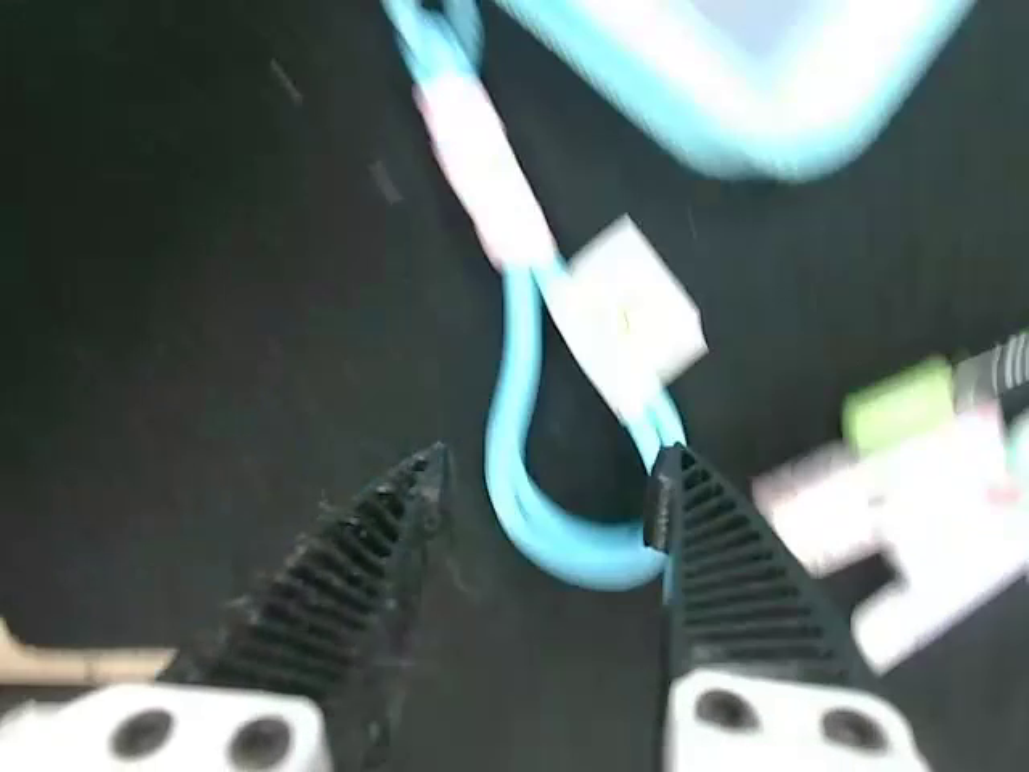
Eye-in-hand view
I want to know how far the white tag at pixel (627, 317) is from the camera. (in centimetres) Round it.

About 18 centimetres

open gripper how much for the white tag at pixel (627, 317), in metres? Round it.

About 0.03 metres

